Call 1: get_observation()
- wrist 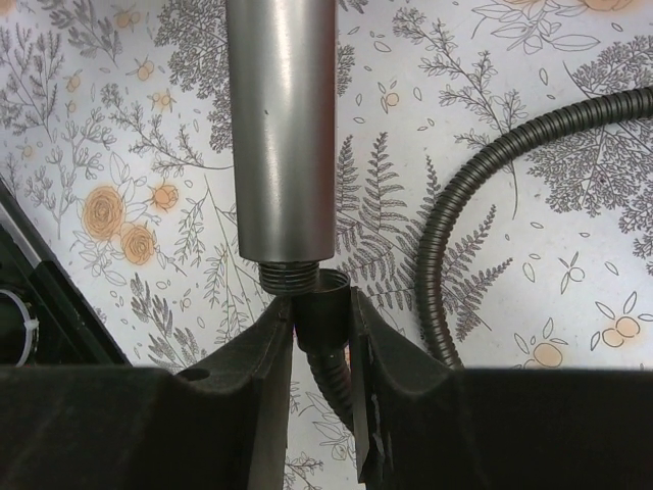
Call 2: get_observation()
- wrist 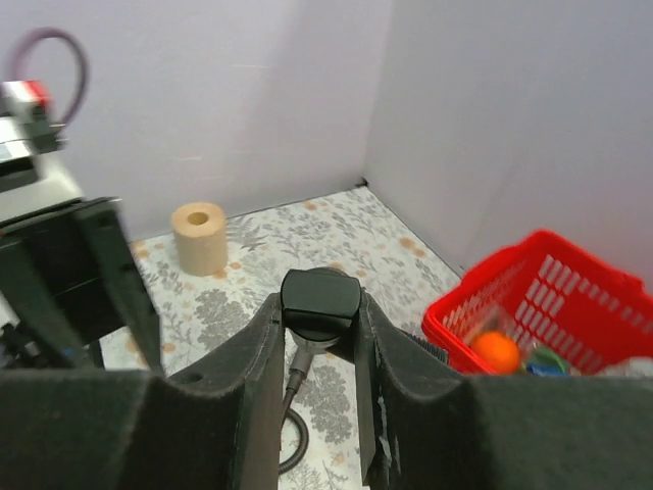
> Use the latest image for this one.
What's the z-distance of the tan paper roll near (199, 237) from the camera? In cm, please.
73.7 cm
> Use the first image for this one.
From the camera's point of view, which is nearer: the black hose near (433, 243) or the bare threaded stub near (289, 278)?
the bare threaded stub
